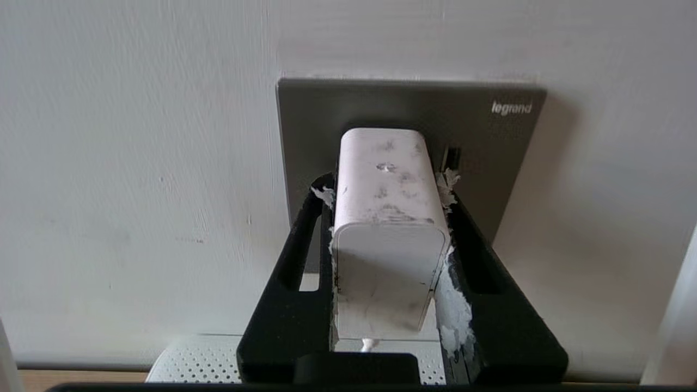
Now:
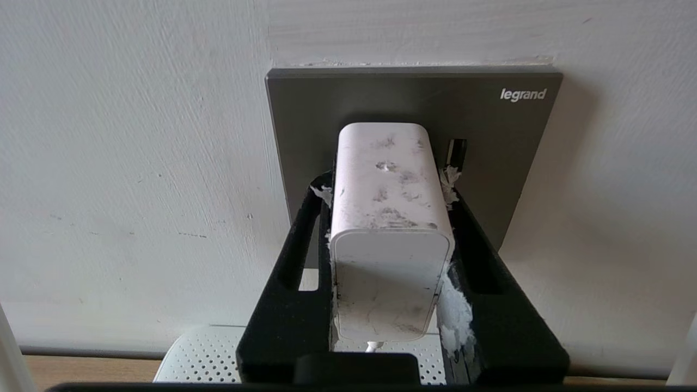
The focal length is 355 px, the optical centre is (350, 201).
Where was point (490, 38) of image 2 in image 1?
[482, 56]
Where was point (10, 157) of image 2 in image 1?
[9, 157]
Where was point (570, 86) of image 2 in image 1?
[553, 102]
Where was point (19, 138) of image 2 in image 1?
[21, 139]
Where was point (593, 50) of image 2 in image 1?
[572, 70]
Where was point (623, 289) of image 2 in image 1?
[602, 296]
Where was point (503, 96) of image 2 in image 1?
[494, 109]
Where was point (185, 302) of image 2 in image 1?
[177, 310]
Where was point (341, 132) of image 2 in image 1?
[343, 136]
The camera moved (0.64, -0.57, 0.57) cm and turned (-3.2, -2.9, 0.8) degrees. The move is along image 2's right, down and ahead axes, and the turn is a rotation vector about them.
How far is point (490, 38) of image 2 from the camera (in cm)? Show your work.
Match in image 1: (482, 56)
Lens distortion: small
With the camera's turn undone = (482, 56) rotated by (3.2, 2.9, -0.8) degrees = (504, 27)
Disparity in x = 504 - 490 = 14 px
Pixels from centre = 504 - 350 = 154 px
Depth = (focal length * move right - pixels from centre * move ahead) / disparity = (355 * 0.64 - 154 * 0.57) / 14 = (227.2 - 87.78) / 14 = 139.42 / 14 = 10.0 cm
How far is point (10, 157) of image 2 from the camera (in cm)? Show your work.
Match in image 1: (9, 157)
Lens distortion: small
With the camera's turn undone = (9, 157) rotated by (3.2, 2.9, -0.8) degrees = (39, 144)
Disparity in x = 39 - 10 = 29 px
Pixels from centre = 39 - 350 = -311 px
Depth = (focal length * move right - pixels from centre * move ahead) / disparity = (355 * 0.64 - (-311) * 0.57) / 29 = (227.2 - (-177.27)) / 29 = 404.47 / 29 = 13.9 cm
